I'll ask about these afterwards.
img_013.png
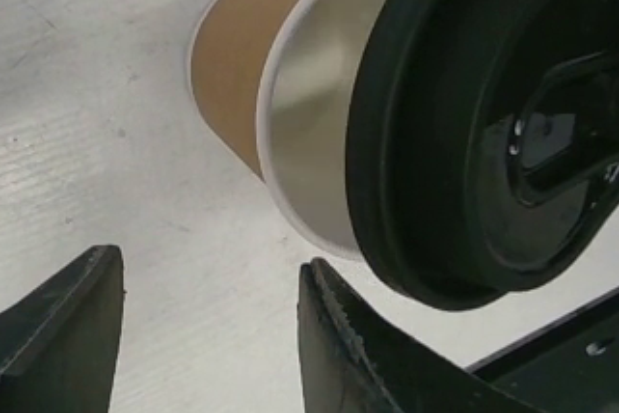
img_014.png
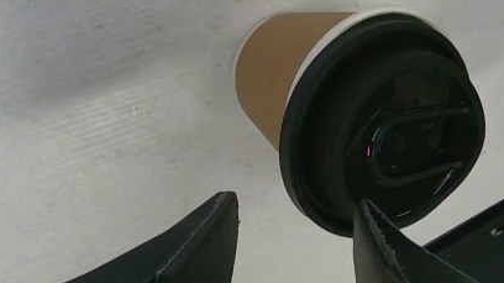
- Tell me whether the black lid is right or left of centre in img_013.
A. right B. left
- A
